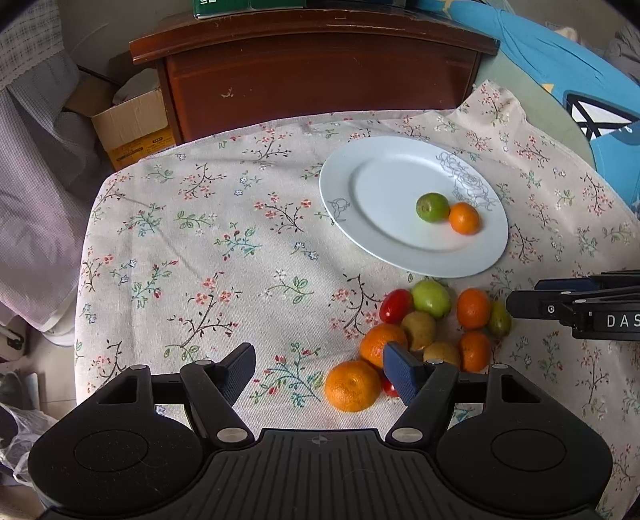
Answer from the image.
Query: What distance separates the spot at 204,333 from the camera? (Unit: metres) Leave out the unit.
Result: 0.207
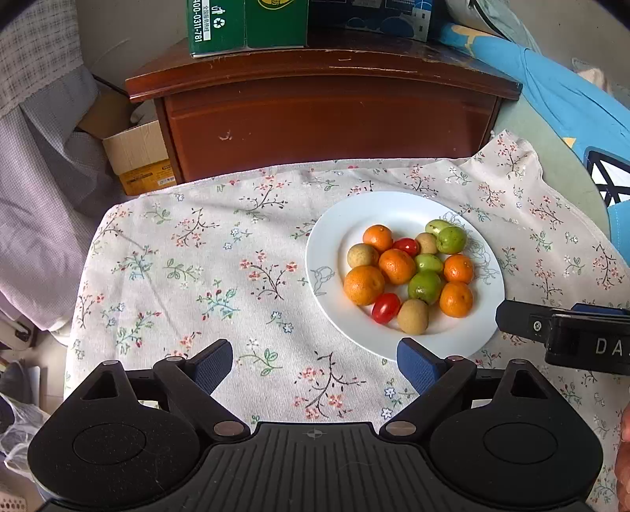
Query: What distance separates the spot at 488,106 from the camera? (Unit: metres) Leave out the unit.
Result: 0.316
